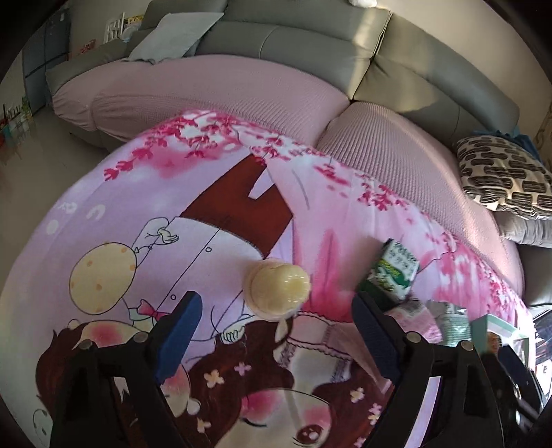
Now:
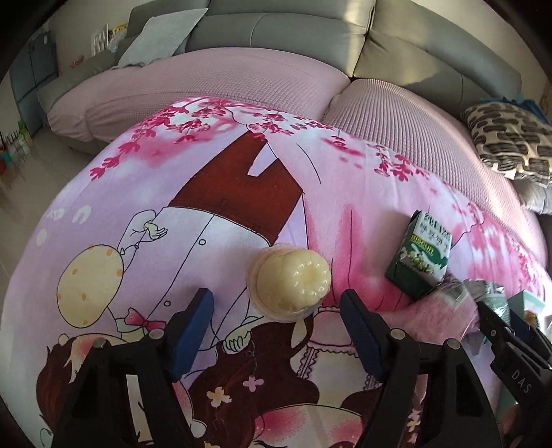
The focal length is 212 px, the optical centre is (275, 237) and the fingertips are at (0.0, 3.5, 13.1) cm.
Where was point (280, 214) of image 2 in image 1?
[273, 233]
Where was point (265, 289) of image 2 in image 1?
[258, 293]
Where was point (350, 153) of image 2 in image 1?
[338, 182]
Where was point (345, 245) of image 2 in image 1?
[323, 263]
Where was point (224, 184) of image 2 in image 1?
[228, 203]
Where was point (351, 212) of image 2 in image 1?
[331, 236]
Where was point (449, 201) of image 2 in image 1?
[423, 230]
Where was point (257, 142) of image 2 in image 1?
[258, 166]
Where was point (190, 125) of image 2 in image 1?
[199, 141]
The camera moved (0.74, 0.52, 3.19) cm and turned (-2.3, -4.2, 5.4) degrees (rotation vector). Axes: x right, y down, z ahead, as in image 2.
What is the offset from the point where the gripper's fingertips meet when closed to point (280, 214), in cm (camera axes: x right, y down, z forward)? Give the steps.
Match in image 1: (273, 233)
Lens distortion: small
With the camera's turn undone = (273, 233) rotated by (2.3, 4.2, -5.4) degrees = (288, 224)
Parallax in y = 224 - 214 = 10 px
Pixels from centre = 224 - 237 = -13 px
Depth = (focal length * move down - pixels from centre * move ahead) / parallax = (212 * 0.52 - (-13) * 3.19) / 10 = (110.24 - (-41.47)) / 10 = 151.71 / 10 = 15.2 cm
Right of the camera = (x - centre x) * depth / focal length = (280 - 275) * 15.2 / 212 = 0.4 cm
Down from the camera = (y - centre y) * depth / focal length = (214 - 237) * 15.2 / 212 = -1.6 cm
Offset = (right, down, depth) - fingertips = (0.4, -1.6, 15.2) - (0.0, 3.5, 13.1) = (0.4, -5.1, 2.1) cm
Is that point where the fingertips would close? no
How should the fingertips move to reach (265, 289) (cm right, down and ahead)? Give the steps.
Match in image 1: (258, 293)
Lens distortion: small
With the camera's turn undone = (258, 293) rotated by (2.3, 4.2, -5.4) degrees = (279, 284)
Parallax in x = 279 - 265 = 14 px
Pixels from centre = 279 - 275 = 4 px
Depth = (focal length * move right - pixels from centre * move ahead) / parallax = (212 * 0.74 - 4 * 3.19) / 14 = (156.88 - 12.76) / 14 = 144.12 / 14 = 10.3 cm
Right of the camera = (x - centre x) * depth / focal length = (265 - 275) * 10.3 / 212 = -0.5 cm
Down from the camera = (y - centre y) * depth / focal length = (289 - 237) * 10.3 / 212 = 2.5 cm
Offset = (right, down, depth) - fingertips = (-0.5, 2.5, 10.3) - (0.0, 3.5, 13.1) = (-0.5, -1.0, -2.8) cm
Is that point where the fingertips would close? maybe
